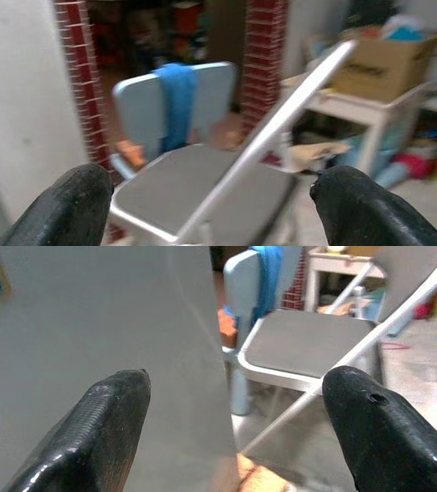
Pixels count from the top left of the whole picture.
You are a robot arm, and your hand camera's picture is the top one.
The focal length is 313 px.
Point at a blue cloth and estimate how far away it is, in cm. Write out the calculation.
Location: (177, 96)
Endpoints: (173, 62), (181, 146)
Size in the image = sqrt((181 - 173)**2 + (146 - 62)**2) = 84 px
Actual size ~ 24.3 cm
Distance = focal length * actual size / size in the image = 313 * 24.3 / 84 = 90.5 cm
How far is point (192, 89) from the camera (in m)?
0.857
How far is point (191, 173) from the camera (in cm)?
83.4
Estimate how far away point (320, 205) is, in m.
0.097
